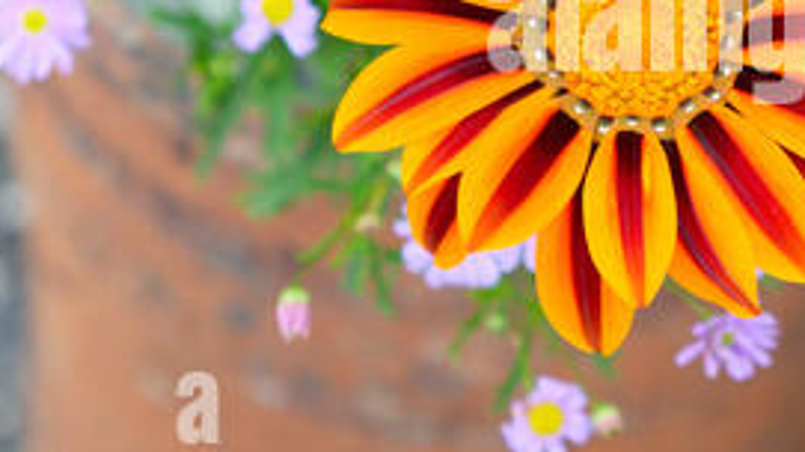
distance from the gazania flower at pixel x=640, y=19 to the purple daisy flower at pixel x=467, y=266?
roughly 5.2 centimeters

Is the spot at x=230, y=200 nearer the camera than the purple daisy flower at pixel x=467, y=266 is?
no

please estimate depth for the yellow daisy center at pixel x=637, y=28
roughly 29.3 centimeters

Find the distance between the gazania flower at pixel x=640, y=19 and the camera.
roughly 29.4 centimeters

Checking: how far is the spot at x=482, y=22 from my camera right now?
roughly 29.3 centimeters

What distance is the spot at x=426, y=114 from the camera at?
roughly 28.0 centimeters

